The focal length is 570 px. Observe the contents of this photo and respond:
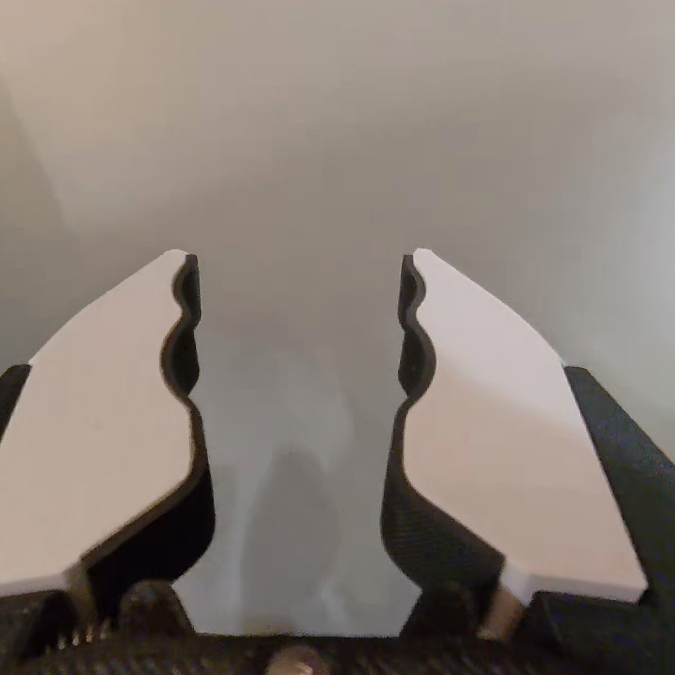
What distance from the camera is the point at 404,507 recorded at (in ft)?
0.24

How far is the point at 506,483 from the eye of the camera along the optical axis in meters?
0.08

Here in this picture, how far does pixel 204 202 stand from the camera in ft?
0.71

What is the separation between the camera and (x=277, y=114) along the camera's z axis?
0.760ft

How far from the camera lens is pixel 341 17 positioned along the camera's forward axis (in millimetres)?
253

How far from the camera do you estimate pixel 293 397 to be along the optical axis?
18.5 cm

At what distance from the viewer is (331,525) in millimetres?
170
